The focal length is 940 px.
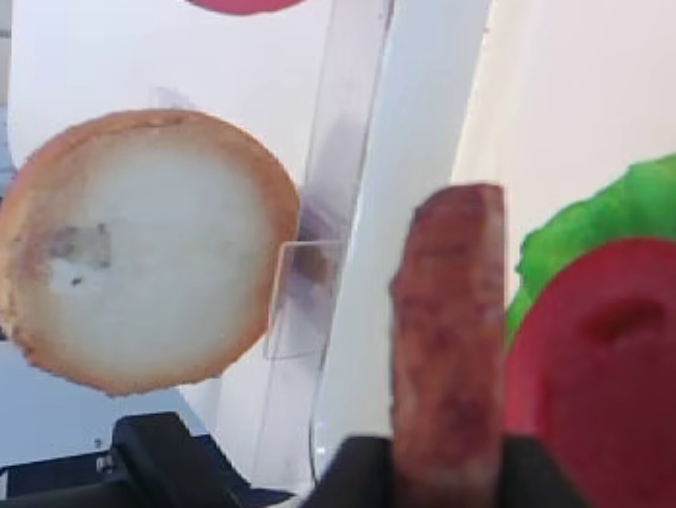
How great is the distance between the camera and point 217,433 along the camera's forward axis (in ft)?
1.38

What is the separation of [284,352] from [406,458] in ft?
0.65

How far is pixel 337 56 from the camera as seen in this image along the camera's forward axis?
26.6cm

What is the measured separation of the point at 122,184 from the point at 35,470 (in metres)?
0.79

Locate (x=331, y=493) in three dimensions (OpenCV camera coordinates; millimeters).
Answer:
(-1, 25, 99)

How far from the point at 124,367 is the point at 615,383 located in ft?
0.60

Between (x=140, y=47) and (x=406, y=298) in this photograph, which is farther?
(x=140, y=47)

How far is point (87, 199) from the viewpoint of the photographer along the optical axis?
286 mm

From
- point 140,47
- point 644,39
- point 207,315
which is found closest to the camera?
point 644,39

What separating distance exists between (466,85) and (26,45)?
472 millimetres

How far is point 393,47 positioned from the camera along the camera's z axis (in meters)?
0.25

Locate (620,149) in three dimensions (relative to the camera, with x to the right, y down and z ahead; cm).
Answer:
(6.4, -2.4, 20.8)

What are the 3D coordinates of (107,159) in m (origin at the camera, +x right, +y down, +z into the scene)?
(-0.066, -0.027, 0.285)

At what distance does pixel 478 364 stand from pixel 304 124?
0.24 m

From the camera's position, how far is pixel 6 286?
28.5cm

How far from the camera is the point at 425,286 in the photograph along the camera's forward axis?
4.29 inches

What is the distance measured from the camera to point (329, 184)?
0.944ft

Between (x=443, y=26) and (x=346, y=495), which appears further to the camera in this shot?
(x=443, y=26)

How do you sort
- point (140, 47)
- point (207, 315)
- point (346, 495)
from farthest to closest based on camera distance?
point (140, 47)
point (207, 315)
point (346, 495)

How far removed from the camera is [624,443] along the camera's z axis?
0.17 m

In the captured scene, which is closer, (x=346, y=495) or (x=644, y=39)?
(x=346, y=495)

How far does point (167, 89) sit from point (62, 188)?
0.592ft

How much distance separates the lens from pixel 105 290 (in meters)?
0.30
